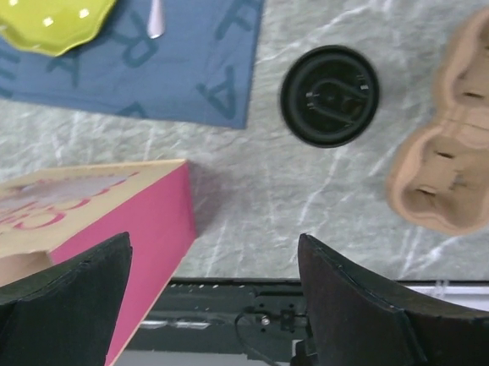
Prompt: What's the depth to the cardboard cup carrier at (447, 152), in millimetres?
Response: 347 millimetres

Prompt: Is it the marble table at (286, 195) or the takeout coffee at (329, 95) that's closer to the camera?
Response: the takeout coffee

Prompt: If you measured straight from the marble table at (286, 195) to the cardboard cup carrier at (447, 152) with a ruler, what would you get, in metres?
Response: 0.180 metres

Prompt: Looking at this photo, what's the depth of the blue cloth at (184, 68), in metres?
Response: 0.395 metres

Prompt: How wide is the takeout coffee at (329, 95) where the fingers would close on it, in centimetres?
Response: 8.5 centimetres

